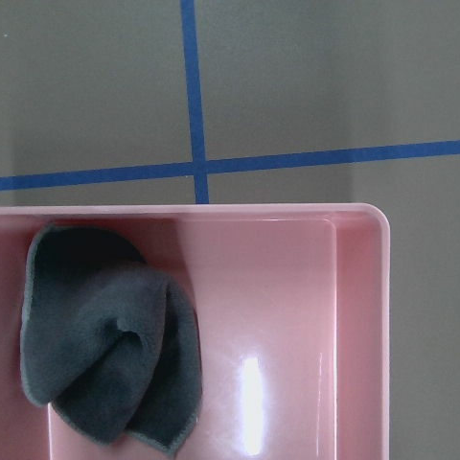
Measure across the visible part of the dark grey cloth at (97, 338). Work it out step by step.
True size ≈ 12.4 cm
Edge pixels: (21, 330), (199, 349)
Size in pixels = √((199 - 21)² + (349 - 330)²) = 179 px
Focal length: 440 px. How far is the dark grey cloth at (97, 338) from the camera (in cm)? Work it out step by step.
Distance = focal length × true size / size in pixels = 440 × 12.4 / 179 = 30.5 cm
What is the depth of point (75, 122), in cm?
33.0
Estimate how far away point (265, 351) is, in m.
0.33
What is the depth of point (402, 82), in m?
0.32
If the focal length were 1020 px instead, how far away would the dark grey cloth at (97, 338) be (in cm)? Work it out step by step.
Distance = focal length × true size / size in pixels = 1020 × 12.4 / 179 = 70.7 cm
